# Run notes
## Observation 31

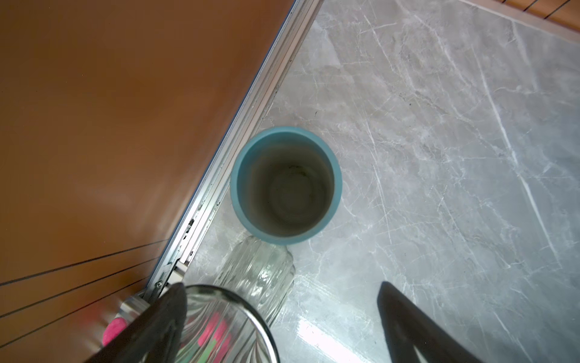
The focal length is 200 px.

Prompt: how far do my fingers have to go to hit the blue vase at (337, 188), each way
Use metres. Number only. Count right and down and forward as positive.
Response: [+0.035, -0.026, +0.048]

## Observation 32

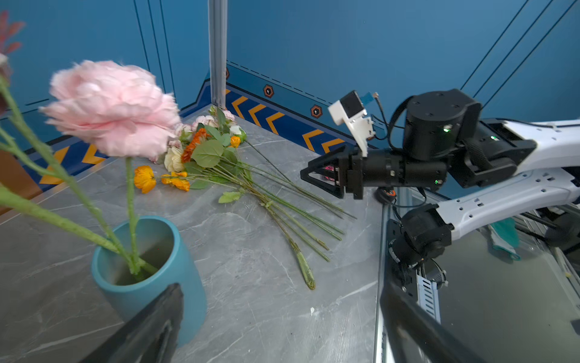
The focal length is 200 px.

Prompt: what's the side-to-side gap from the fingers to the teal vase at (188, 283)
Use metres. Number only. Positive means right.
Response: -0.106

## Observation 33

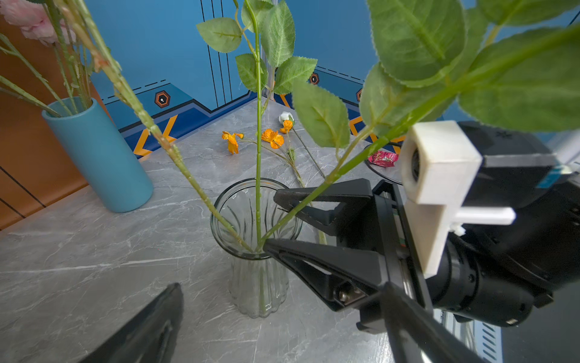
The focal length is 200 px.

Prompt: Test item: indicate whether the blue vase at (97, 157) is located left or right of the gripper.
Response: left

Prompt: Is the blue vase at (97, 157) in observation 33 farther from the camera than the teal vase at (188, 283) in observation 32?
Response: yes

